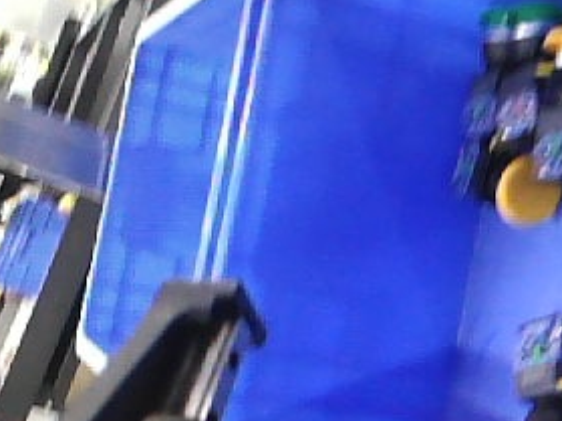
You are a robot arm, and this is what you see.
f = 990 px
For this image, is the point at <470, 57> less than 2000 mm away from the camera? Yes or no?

Yes

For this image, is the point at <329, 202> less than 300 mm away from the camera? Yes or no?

No

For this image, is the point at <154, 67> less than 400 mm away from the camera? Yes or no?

No

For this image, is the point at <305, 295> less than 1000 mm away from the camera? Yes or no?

Yes

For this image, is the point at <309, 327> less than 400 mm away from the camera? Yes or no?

No

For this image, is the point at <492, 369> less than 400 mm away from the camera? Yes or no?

No

